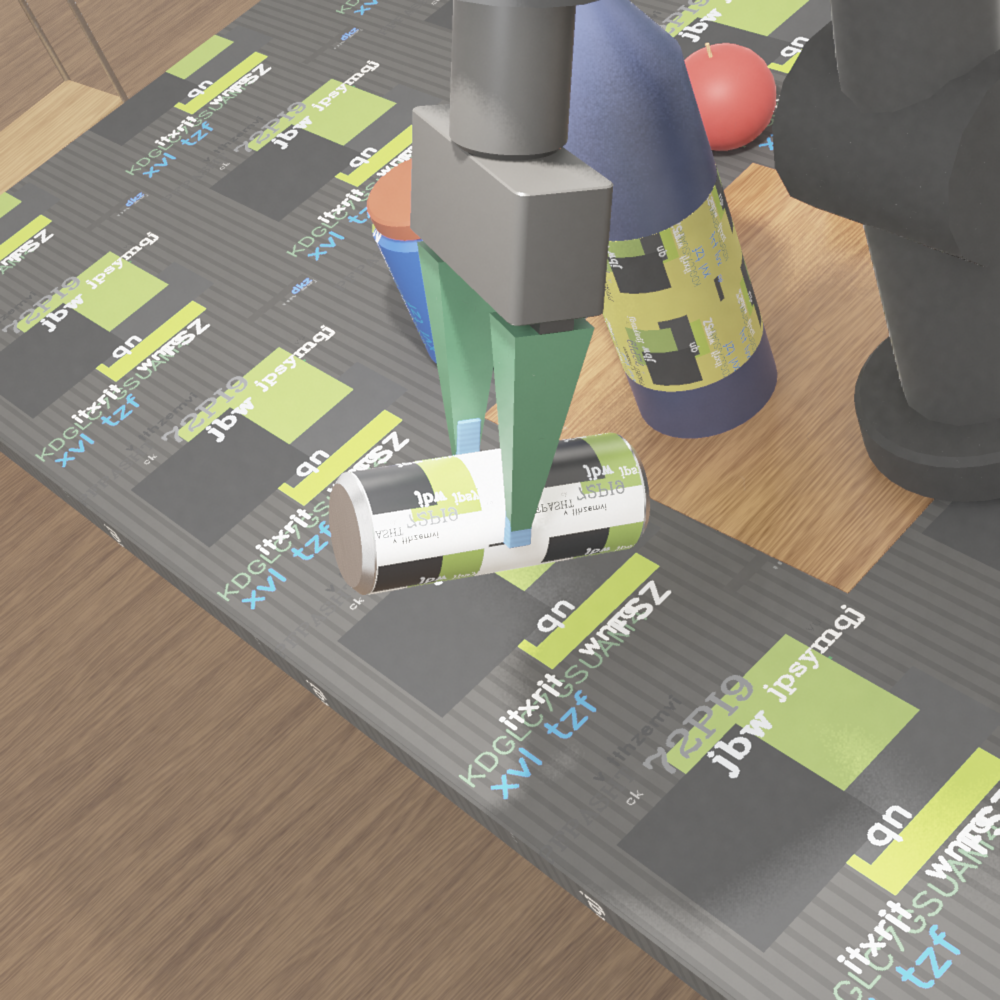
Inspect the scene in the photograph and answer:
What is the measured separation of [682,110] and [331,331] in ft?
1.33

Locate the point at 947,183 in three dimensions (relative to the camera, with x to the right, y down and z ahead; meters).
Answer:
(0.205, -0.145, 0.847)

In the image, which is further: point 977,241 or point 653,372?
point 653,372

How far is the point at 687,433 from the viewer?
1.11 meters

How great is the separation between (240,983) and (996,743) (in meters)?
1.33

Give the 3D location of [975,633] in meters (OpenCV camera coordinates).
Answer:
(0.243, 0.068, 0.947)

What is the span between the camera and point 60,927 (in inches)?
86.06

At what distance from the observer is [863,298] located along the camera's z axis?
114.9cm

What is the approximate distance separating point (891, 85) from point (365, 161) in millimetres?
659

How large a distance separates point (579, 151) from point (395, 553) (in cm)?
29.9

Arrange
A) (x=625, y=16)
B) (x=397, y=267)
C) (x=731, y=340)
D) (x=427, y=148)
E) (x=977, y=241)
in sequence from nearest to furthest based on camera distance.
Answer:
(x=427, y=148) → (x=977, y=241) → (x=625, y=16) → (x=731, y=340) → (x=397, y=267)

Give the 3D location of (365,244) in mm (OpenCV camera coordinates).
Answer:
(-100, -189, 1368)

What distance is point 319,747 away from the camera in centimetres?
225.0

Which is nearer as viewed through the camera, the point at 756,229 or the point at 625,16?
the point at 625,16

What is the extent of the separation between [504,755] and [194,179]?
0.70 meters

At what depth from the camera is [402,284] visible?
1.18 m

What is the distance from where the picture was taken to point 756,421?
1104mm

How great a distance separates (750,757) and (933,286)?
0.838 feet

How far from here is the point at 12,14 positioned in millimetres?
4007

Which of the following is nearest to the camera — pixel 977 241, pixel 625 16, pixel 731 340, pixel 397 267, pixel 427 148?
pixel 427 148

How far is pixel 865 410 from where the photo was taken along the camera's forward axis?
3.382 feet

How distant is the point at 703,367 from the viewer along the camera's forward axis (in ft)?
3.51

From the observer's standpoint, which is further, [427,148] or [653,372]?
[653,372]
